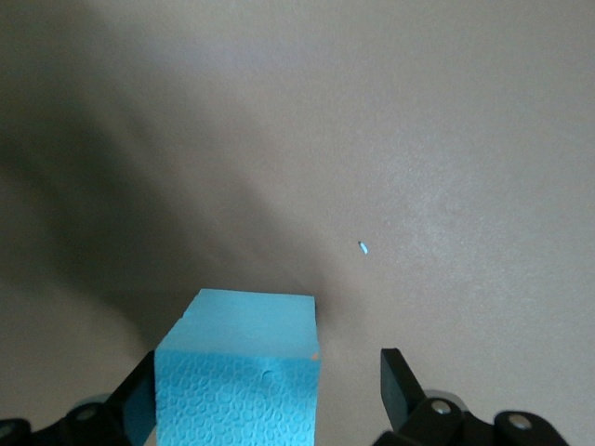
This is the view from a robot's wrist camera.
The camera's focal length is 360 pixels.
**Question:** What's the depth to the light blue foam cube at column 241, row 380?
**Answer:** Approximately 4.8 inches

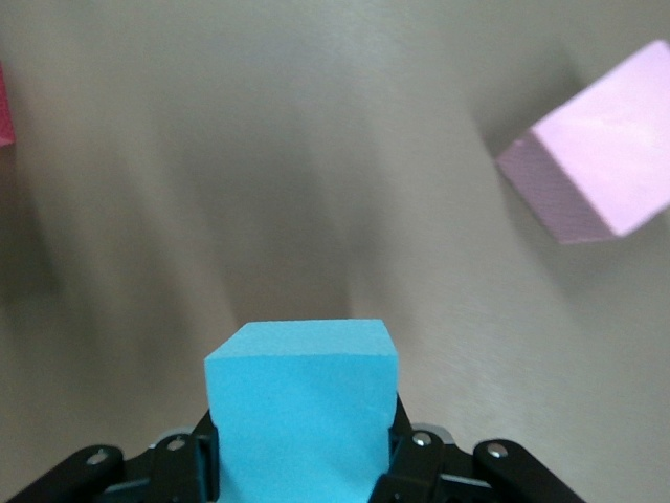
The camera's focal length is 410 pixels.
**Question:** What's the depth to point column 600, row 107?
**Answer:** Approximately 6.8 inches

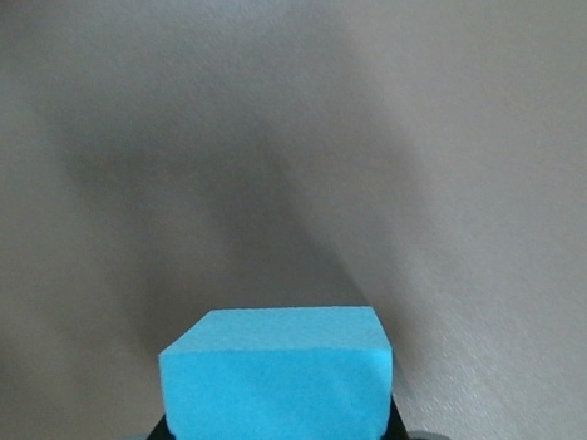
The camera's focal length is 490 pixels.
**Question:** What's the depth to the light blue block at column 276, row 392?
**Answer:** Approximately 4.7 inches

